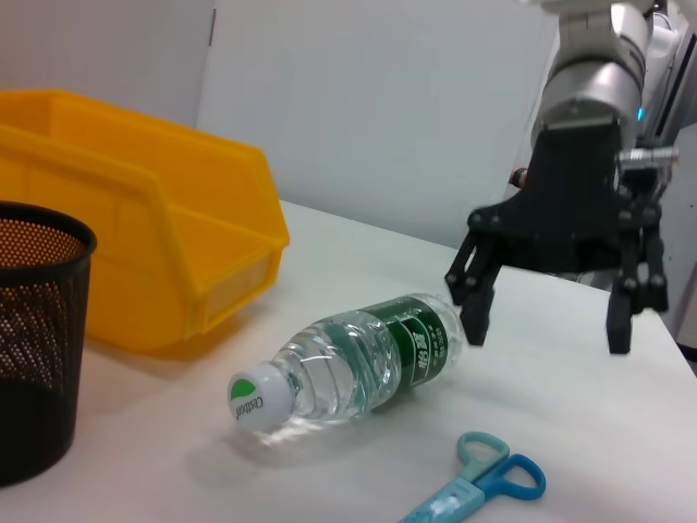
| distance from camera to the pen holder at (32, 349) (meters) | 0.277 |
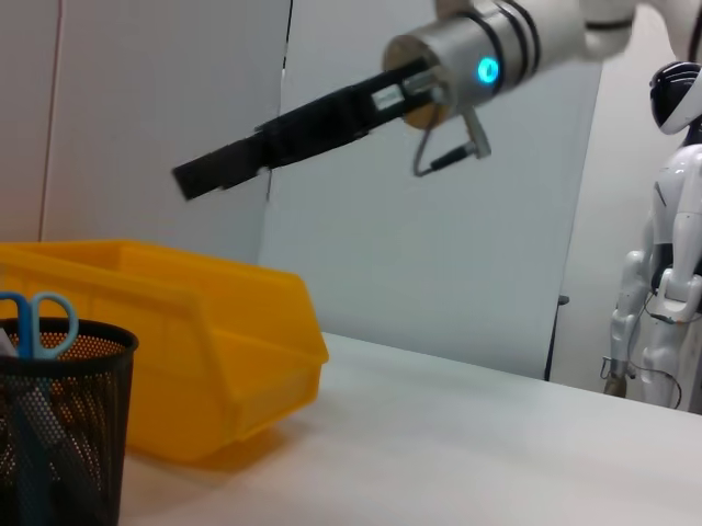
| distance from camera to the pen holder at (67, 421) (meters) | 0.311 |
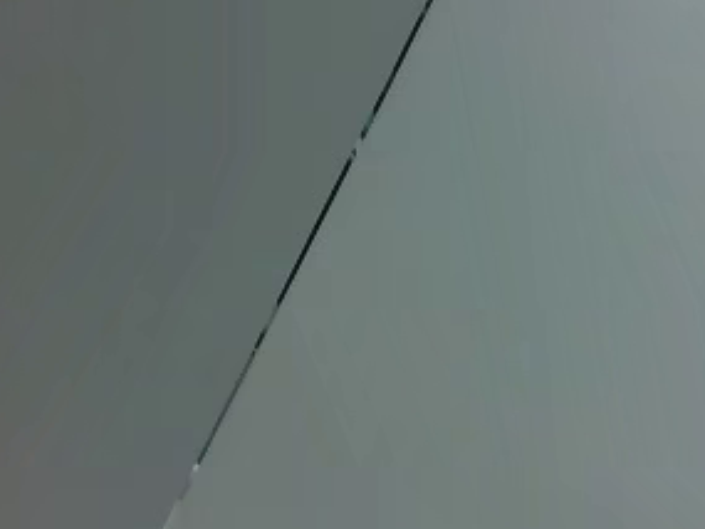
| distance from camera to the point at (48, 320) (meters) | 0.670 |
